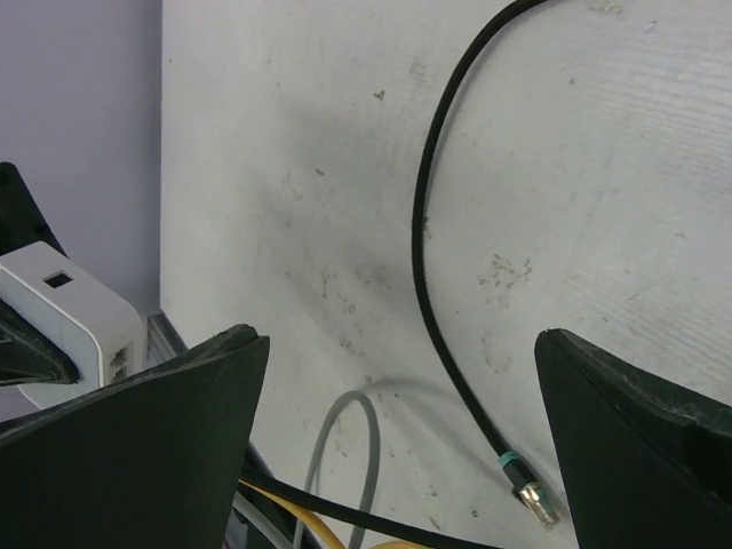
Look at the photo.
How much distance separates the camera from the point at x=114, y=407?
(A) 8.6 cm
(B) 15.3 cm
(A)
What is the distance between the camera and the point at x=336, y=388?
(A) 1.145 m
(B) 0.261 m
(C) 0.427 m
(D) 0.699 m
(C)
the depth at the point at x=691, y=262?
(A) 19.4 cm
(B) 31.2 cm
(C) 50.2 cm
(A)
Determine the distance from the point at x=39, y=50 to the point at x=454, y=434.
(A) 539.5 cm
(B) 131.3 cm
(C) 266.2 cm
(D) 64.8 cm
(D)
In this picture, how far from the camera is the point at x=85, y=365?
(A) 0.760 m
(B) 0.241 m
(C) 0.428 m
(B)
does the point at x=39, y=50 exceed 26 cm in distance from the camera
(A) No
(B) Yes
(B)
